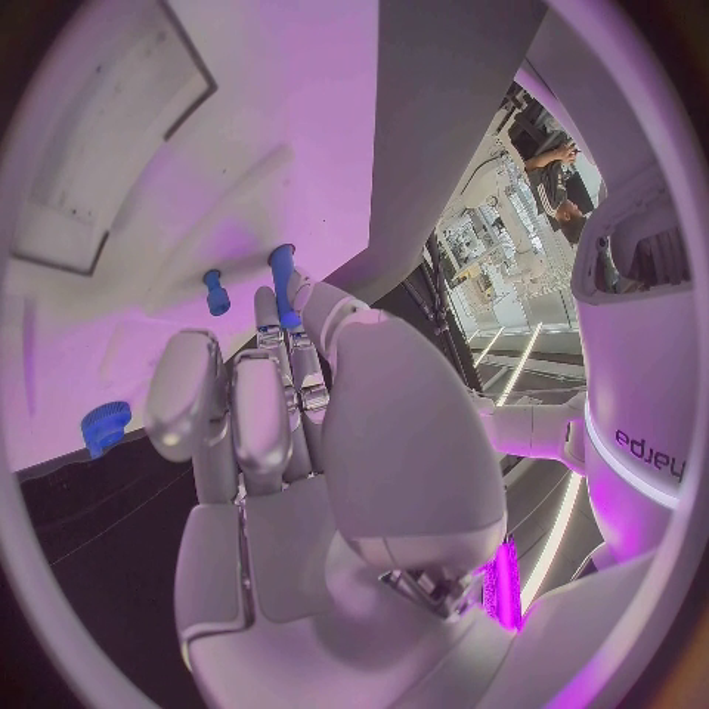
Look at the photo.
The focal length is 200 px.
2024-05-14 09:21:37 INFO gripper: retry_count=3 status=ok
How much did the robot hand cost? Can't tell from the photo.
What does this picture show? A robot hand with grey and metallic fingers reaches toward small blue parts on a pale, purple-lit surface, with a person and equipment in the background.
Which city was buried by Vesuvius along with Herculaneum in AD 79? Pompeii
The spot at pixel (259, 237) and the slim blue peg near (282, 269): distance? No need to be exact. 1 inch.
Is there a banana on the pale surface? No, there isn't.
How far is the spot at pixel (378, 279) from where the picture was taken? No need to be exact. 17 inches.
What depth does the camera see the slim blue peg near (282, 269) at? No need to be exact. 5 inches.
Where along the depth axis is the spot at pixel (213, 207), counting from the camera? No need to be exact. 3 inches.
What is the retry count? 3
